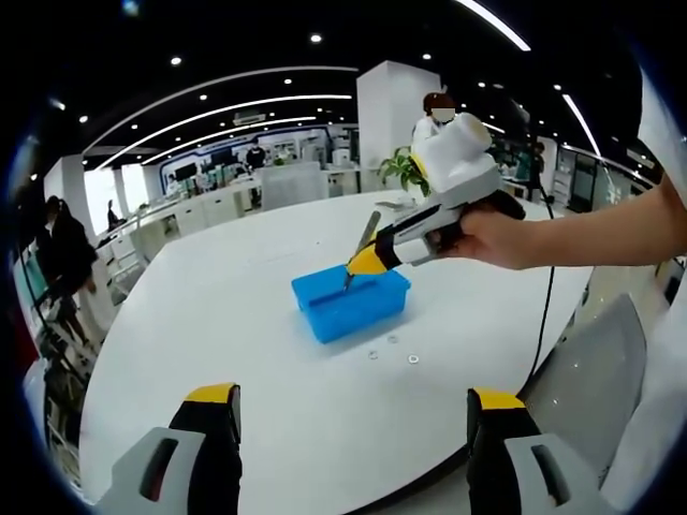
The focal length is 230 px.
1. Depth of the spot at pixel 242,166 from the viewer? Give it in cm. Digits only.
400.9
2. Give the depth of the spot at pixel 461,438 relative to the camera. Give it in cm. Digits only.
18.7
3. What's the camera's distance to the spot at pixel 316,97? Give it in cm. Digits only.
347.1
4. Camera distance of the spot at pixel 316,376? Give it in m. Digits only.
0.282
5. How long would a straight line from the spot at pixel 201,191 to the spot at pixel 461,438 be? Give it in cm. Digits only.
531.2
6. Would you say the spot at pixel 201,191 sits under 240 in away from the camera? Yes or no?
Yes.
